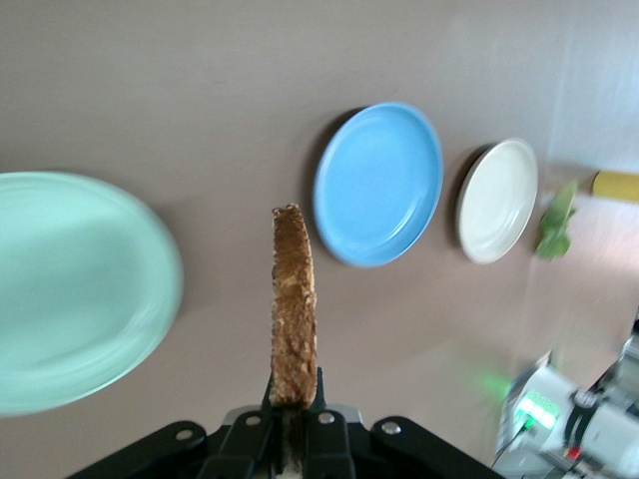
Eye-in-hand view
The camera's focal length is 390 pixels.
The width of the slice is 13 mm.
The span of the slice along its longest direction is 72 mm.
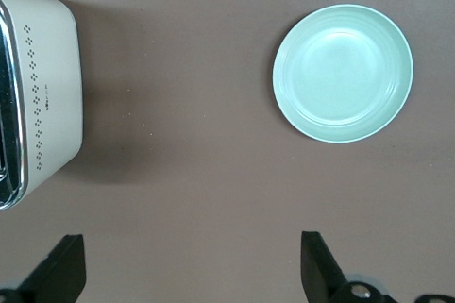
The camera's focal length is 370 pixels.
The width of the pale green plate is 201 mm.
